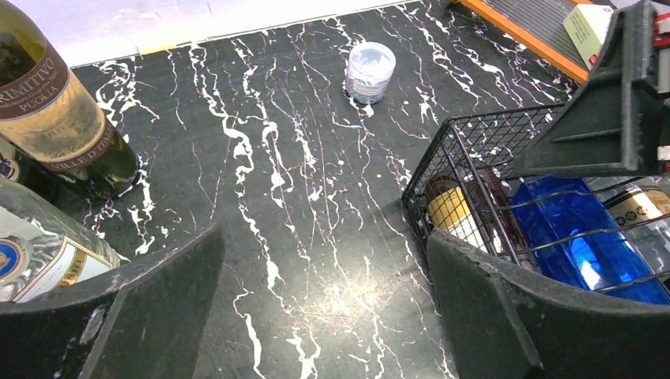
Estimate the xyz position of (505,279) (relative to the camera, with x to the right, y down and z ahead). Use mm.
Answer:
(45, 22, 87)

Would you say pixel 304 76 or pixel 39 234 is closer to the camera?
pixel 39 234

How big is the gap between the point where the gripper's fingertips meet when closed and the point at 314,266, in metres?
0.218

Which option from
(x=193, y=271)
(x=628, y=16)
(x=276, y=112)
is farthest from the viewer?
(x=276, y=112)

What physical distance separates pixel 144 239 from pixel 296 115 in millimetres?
231

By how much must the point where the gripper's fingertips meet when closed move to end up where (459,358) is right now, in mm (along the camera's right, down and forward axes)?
(46, 38, -35)

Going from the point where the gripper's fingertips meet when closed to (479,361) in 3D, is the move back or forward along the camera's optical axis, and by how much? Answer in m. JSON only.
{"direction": "back", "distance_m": 0.051}

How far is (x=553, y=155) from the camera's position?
0.810 ft

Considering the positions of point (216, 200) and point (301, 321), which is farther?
point (216, 200)

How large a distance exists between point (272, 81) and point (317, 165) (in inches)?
5.77

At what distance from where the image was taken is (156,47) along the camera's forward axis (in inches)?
18.95

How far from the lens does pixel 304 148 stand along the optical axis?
42.4 centimetres

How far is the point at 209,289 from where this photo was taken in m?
0.134

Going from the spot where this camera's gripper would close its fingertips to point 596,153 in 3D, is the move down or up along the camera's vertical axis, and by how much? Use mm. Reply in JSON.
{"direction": "up", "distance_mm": 44}

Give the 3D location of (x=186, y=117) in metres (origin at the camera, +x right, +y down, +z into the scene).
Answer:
(-0.181, -0.096, 0.432)

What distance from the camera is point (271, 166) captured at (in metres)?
0.409

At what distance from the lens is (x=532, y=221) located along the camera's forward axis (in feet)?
1.159

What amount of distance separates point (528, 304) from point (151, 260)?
0.330 feet

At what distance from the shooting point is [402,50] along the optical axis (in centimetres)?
51.7

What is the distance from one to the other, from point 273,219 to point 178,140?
0.160 meters

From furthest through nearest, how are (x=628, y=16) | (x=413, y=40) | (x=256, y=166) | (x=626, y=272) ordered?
1. (x=413, y=40)
2. (x=256, y=166)
3. (x=626, y=272)
4. (x=628, y=16)

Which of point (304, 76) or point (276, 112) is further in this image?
point (304, 76)

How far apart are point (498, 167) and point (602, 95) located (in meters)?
0.214

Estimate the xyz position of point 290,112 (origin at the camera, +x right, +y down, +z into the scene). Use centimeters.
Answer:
(-5.0, -10.5, 44.8)

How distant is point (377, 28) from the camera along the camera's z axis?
534mm

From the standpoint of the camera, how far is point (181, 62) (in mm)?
474

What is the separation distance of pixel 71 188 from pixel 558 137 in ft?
1.448
